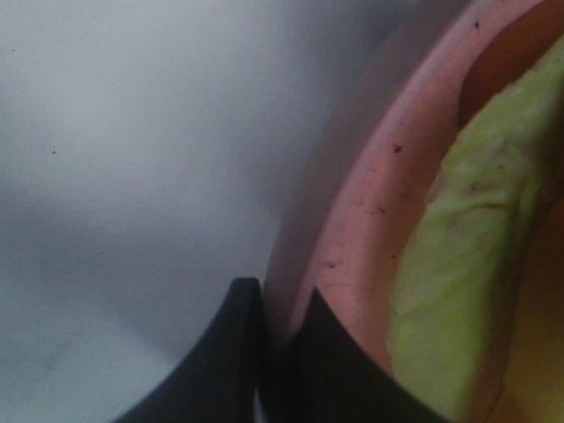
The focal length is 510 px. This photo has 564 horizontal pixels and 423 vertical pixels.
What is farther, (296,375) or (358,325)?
(358,325)

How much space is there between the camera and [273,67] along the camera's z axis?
0.689 feet

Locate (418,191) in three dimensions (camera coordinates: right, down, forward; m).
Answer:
(0.031, -0.005, 0.119)

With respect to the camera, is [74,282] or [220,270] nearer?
[74,282]

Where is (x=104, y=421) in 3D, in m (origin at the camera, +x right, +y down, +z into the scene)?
(-0.085, 0.101, 0.252)

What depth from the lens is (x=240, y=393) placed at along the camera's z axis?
0.07 metres

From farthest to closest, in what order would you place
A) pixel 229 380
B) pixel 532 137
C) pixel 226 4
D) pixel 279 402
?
pixel 226 4 > pixel 532 137 > pixel 279 402 > pixel 229 380

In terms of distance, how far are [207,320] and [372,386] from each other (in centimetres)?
18.7

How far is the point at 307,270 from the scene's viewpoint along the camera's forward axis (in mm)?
93

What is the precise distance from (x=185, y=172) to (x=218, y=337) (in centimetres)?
13.3

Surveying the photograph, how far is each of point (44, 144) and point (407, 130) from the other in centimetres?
13.4

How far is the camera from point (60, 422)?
0.24 m

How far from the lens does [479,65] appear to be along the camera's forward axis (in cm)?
11.1

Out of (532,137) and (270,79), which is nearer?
(532,137)

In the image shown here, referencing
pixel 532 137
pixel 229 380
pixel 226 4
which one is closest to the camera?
pixel 229 380

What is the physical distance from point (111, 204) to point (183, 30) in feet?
0.24

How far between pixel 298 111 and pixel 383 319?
4.75 inches

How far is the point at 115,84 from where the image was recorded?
18.5 cm

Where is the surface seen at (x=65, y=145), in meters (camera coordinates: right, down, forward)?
(-0.080, -0.024, 0.186)

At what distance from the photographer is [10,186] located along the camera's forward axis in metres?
0.18

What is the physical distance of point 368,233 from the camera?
0.12 m

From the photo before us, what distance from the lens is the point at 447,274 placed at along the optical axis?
0.414ft
